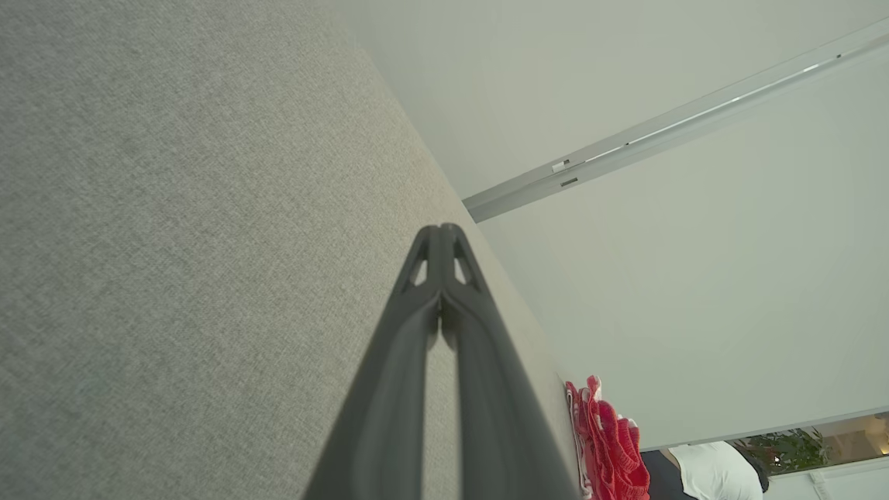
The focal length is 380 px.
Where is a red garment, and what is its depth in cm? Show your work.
Position in the image: (610, 432)
Opposite edges: (583, 450), (639, 436)
Size in the image = √((639 - 583)² + (450 - 436)²) = 58 px
Real size ≈ 8.3 cm
Distance from the camera = focal length × real size / size in the image = 380 × 8.3 / 58 = 54.4 cm
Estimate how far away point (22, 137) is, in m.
0.133
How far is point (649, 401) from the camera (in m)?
1.111
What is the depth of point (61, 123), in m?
0.146
